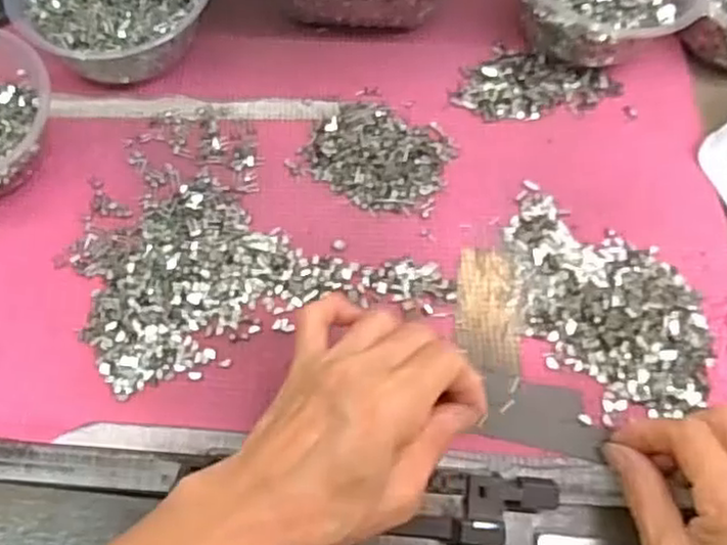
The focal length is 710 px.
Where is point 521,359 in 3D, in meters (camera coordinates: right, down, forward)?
(0.085, 0.047, 0.411)

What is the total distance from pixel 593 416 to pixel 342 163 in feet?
0.657

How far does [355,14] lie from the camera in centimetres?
47.3

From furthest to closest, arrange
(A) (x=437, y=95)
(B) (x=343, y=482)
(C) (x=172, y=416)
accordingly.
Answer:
(A) (x=437, y=95) → (C) (x=172, y=416) → (B) (x=343, y=482)

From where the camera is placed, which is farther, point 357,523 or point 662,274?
point 662,274

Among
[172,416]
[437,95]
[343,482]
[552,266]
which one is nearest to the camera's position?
[343,482]

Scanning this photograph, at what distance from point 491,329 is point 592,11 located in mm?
211

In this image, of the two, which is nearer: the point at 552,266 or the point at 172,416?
the point at 172,416

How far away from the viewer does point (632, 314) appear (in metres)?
0.410

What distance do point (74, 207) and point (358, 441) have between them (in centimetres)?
24.8

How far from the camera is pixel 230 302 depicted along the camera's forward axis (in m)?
0.406

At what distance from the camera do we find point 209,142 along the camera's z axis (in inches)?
17.71

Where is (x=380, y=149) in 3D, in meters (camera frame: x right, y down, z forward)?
(0.009, -0.078, 0.445)

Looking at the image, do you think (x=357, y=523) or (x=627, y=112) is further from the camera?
(x=627, y=112)

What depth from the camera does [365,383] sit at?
0.305 m

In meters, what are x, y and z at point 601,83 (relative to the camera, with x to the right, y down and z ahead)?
(0.155, -0.127, 0.487)

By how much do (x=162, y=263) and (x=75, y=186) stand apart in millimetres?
86

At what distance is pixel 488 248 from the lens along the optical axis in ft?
1.430

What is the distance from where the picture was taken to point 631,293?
41.6 centimetres

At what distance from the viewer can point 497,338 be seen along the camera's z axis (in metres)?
0.413

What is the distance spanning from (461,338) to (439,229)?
0.225ft

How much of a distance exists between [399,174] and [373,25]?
0.407 feet

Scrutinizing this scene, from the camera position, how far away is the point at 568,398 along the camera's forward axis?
0.404 metres
